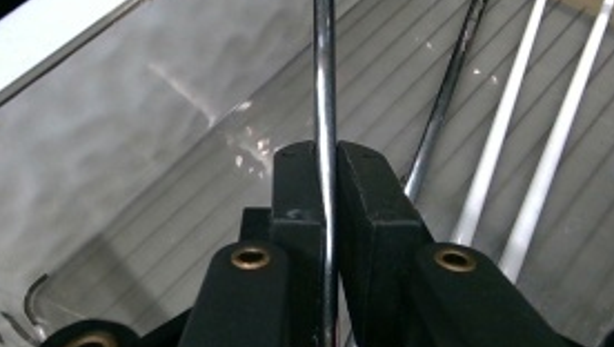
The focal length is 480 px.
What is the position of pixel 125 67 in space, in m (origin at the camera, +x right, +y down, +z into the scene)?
(-0.056, -0.033, 0.144)

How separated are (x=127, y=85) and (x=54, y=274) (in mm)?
78

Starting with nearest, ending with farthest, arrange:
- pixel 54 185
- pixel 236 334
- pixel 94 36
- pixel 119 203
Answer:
pixel 236 334, pixel 94 36, pixel 54 185, pixel 119 203

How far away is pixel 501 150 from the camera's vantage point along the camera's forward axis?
18.4 centimetres

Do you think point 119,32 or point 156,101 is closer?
point 119,32

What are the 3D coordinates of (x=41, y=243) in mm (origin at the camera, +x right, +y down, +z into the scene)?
(-91, 24, 161)

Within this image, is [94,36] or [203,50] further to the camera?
[203,50]

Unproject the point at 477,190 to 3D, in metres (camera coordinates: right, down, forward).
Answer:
(0.060, 0.006, 0.176)

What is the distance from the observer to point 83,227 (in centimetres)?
17.3

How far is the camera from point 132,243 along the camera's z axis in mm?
177

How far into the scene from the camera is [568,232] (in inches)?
6.65

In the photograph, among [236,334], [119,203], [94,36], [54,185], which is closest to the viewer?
[236,334]

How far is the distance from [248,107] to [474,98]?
0.09m

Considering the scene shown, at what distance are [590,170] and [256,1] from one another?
0.439 feet

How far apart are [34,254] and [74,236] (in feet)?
0.05

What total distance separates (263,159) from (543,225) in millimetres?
102

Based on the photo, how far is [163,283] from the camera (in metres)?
0.17

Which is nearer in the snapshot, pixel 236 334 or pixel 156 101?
pixel 236 334

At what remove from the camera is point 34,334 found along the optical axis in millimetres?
162

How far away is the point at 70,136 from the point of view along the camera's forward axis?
0.471ft

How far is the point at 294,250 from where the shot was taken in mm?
74

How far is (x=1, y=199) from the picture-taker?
13.7 centimetres

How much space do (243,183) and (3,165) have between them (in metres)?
0.08
